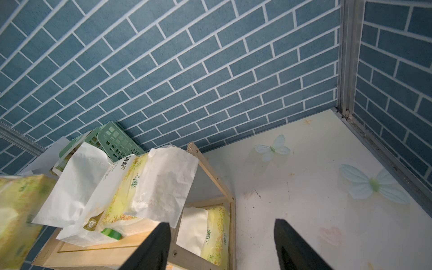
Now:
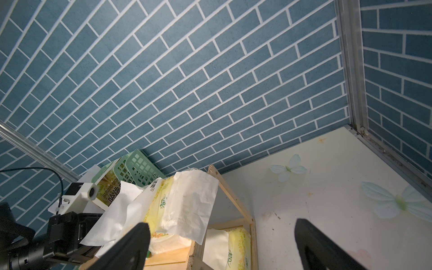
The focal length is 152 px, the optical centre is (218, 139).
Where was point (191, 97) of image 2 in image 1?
[173, 65]
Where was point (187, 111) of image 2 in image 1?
[168, 81]
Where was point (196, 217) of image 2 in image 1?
[171, 199]
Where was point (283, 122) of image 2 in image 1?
[272, 101]
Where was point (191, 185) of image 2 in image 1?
[167, 164]
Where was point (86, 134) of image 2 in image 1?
[48, 101]
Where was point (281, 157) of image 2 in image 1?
[266, 137]
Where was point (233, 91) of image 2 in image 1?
[221, 61]
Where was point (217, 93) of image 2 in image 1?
[202, 62]
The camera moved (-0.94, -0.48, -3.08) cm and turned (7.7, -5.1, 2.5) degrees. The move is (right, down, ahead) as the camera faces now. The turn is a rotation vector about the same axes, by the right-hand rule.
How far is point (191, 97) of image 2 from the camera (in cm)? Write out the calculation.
Match in image 1: (173, 65)
Lens distortion: small, but non-square pixels can throw off triangulation
Estimated depth ≈ 51.2 cm
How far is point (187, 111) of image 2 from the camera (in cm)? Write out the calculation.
Match in image 1: (168, 81)
Lens distortion: small
Without the rotation = (168, 81) rotated by (-7.7, 5.1, -2.5) degrees = (182, 106)
Parallax in x = 182 − 187 = -5 px, too small to triangulate
Estimated depth ≈ 54.1 cm
